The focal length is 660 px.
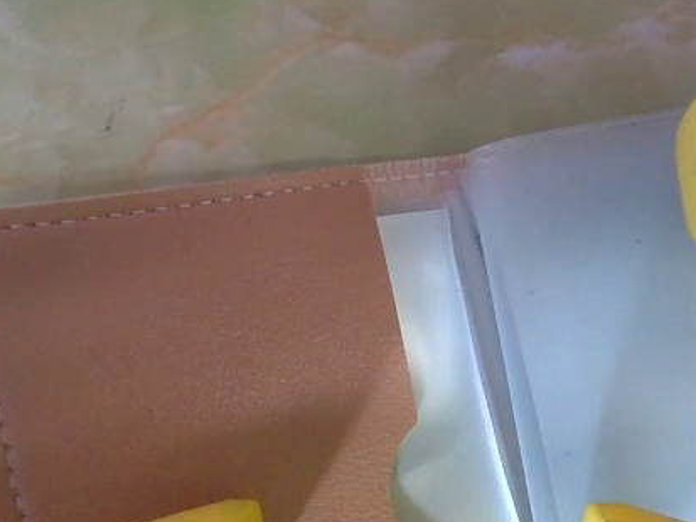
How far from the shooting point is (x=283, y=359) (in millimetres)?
99

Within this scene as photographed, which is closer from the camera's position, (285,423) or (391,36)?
(285,423)

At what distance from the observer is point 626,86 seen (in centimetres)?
12.2

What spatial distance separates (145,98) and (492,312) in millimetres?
68

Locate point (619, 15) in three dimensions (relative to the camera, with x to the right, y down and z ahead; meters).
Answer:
(0.053, -0.048, 0.126)

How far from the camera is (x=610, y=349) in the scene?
0.325 ft

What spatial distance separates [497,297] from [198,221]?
4.8cm

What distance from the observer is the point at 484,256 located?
103mm

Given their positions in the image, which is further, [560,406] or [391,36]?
[391,36]

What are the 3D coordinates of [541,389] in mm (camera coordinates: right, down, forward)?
(30, 20, 99)

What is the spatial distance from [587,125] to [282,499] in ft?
0.271

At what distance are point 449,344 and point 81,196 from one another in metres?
0.064

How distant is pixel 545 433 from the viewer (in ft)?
0.320

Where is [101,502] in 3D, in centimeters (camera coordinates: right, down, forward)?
(-3.4, 3.4, 9.4)

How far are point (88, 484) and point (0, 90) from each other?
0.066 m

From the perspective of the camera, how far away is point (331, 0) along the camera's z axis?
0.404ft

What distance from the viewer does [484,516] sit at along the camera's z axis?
96mm

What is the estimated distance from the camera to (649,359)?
0.324 feet

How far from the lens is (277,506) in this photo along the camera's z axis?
0.311ft

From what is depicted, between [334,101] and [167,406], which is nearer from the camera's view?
[167,406]
